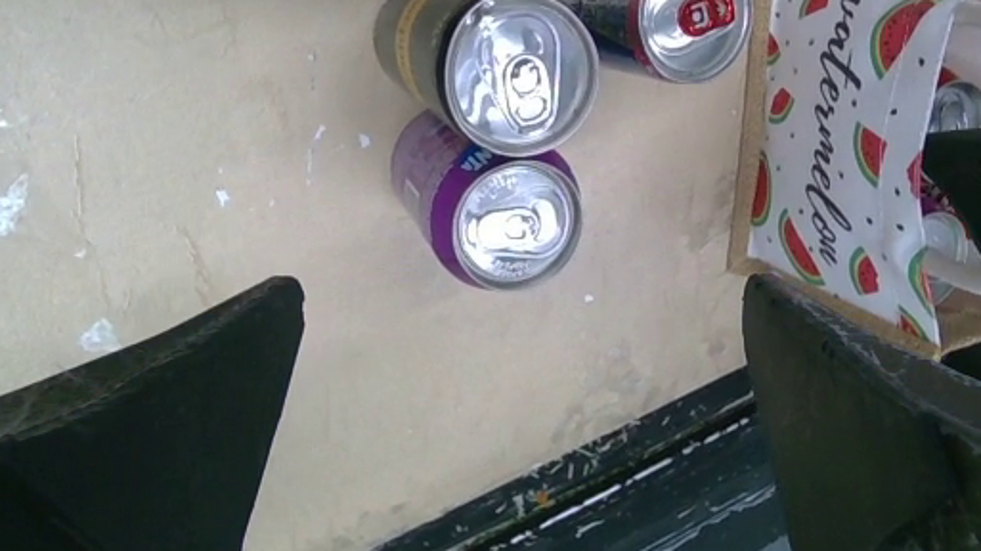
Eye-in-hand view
Operator: Quick check: fingertips to the dark can at (664, 12), along the approach axis, how far?
Robot: Roughly 5.8 inches.
Operator: Would the gripper have to move left or right to meet the purple can at (500, 219)?
Robot: Left.
Operator: How far ahead along the tool axis is the purple can at (500, 219) from the TCP?
Robot: Roughly 3.9 inches.
Operator: The dark can at (664, 12), left or right of the fingertips, and how much?
Robot: Right: 1.9 inches.
